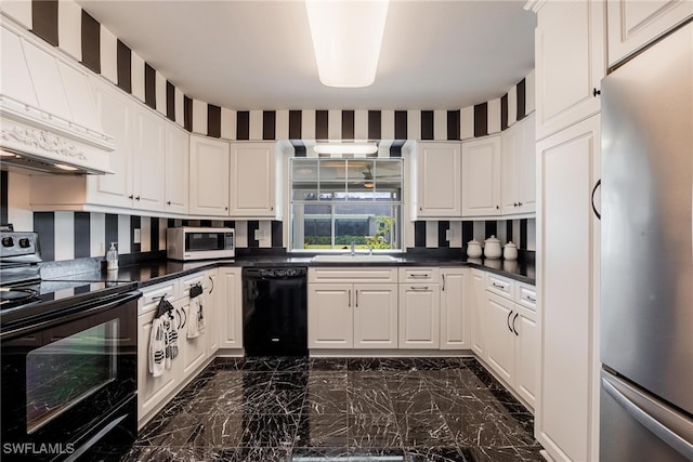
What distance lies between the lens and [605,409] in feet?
3.86

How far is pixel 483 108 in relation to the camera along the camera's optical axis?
3.37 meters

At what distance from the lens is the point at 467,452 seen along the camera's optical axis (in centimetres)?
180

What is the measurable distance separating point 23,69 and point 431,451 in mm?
2739

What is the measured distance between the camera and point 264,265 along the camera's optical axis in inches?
124

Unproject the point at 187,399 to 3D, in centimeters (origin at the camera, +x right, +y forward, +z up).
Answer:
(-114, 235, -121)

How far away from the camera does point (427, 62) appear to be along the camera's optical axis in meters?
2.51

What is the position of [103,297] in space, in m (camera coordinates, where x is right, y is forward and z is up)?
(-1.16, 1.57, -0.32)

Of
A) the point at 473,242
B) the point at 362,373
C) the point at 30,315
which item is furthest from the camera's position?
the point at 473,242

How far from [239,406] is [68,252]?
151 cm

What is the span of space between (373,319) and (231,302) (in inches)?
54.1

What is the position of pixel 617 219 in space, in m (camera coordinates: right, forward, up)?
(0.90, 1.09, 0.04)

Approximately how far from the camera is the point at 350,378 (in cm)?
271

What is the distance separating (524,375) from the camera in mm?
2219

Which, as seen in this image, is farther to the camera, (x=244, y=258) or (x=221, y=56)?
(x=244, y=258)

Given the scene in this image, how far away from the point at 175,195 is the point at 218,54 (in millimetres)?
1285

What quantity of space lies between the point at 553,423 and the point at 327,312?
1.97 meters

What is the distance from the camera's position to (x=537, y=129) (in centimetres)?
176

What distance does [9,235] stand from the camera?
65.9 inches

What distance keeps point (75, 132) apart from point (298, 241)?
2.55m

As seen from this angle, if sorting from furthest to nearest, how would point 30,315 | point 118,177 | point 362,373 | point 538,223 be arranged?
point 362,373
point 118,177
point 538,223
point 30,315

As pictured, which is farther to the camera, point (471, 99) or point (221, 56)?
point (471, 99)

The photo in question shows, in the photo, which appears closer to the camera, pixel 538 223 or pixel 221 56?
pixel 538 223
